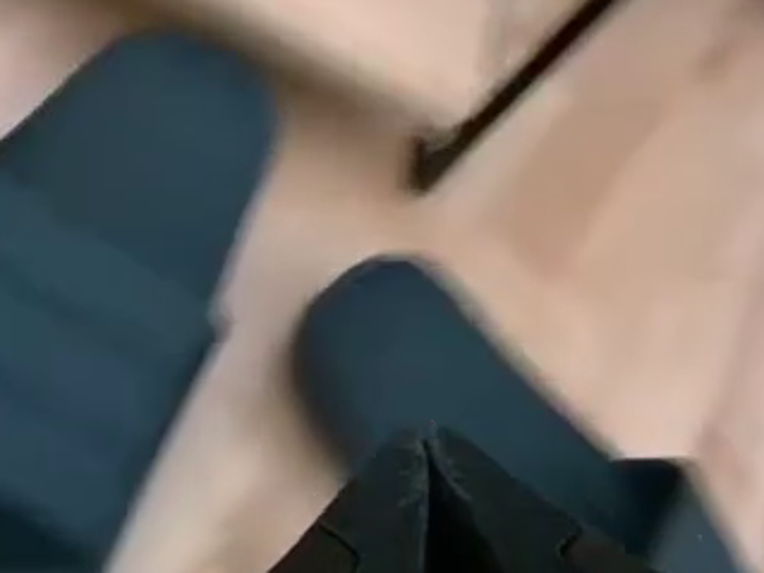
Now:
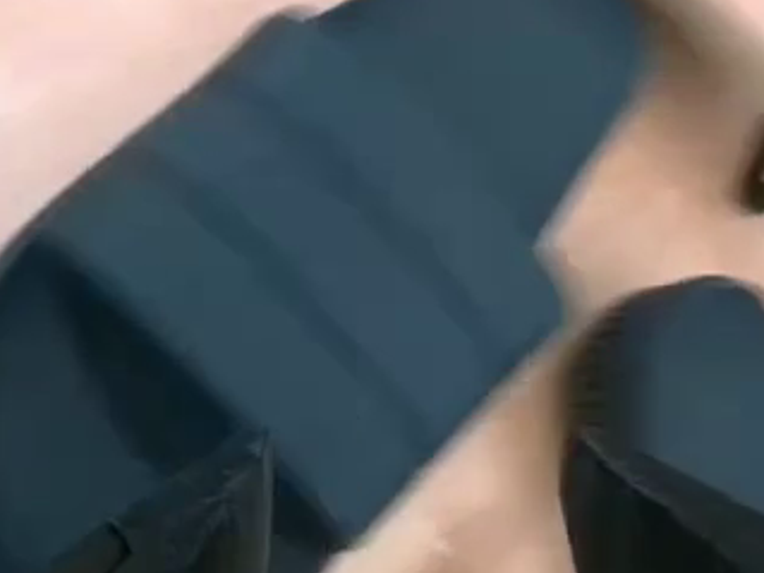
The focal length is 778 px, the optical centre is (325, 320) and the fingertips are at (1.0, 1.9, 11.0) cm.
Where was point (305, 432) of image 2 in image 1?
[40, 482]
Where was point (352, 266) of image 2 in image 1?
[40, 344]
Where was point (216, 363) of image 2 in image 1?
out of view
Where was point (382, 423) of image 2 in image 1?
[95, 457]
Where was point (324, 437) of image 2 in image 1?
[50, 477]
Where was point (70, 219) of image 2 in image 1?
out of view
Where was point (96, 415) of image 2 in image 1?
out of view
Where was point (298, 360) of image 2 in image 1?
[14, 428]
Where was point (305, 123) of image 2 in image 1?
out of view
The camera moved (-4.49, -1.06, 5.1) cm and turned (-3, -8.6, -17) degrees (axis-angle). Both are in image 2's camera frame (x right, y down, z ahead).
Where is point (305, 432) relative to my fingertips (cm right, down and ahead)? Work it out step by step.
Same point in image 1: (40, 482)
Lens distortion: small
Without the rotation = (40, 482) rotated by (3, 8.6, 17) degrees = (140, 365)
Shift in x = 140 - 305 = -165 px
Pixels from centre = 140 - 325 = -185 px
Depth = (focal length * move right - pixels from centre * move ahead) / shift = (778 * (-4.49) - (-185) * 5.1) / (-165) = (-3493.22 - (-943.5)) / (-165) = -2549.72 / (-165) = 15.5 cm
Right of the camera = (x - centre x) * depth / focal length = (305 - 325) * 15.5 / 778 = -0.4 cm
Down from the camera = (y - centre y) * depth / focal length = (432 - 320) * 15.5 / 778 = 2.2 cm
From the fingertips = (right, down, depth) - fingertips = (-0.4, 2.2, 15.5) - (1.0, 1.9, 11.0) = (-1.4, 0.3, 4.5) cm
Between the fingers? no
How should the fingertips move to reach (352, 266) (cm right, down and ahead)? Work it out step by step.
Same point in image 1: (40, 344)
Lens distortion: small
Without the rotation = (40, 344) rotated by (3, 8.6, 17) degrees = (175, 239)
Shift in x = 175 - 352 = -177 px
Pixels from centre = 175 - 325 = -150 px
Depth = (focal length * move right - pixels from centre * move ahead) / shift = (778 * (-4.49) - (-150) * 5.1) / (-177) = (-3493.22 - (-765)) / (-177) = -2728.22 / (-177) = 15.4 cm
Right of the camera = (x - centre x) * depth / focal length = (352 - 325) * 15.4 / 778 = 0.5 cm
Down from the camera = (y - centre y) * depth / focal length = (266 - 320) * 15.4 / 778 = -1.1 cm
From the fingertips = (right, down, depth) - fingertips = (0.5, -1.1, 15.4) - (1.0, 1.9, 11.0) = (-0.5, -3.0, 4.4) cm
Between the fingers? no
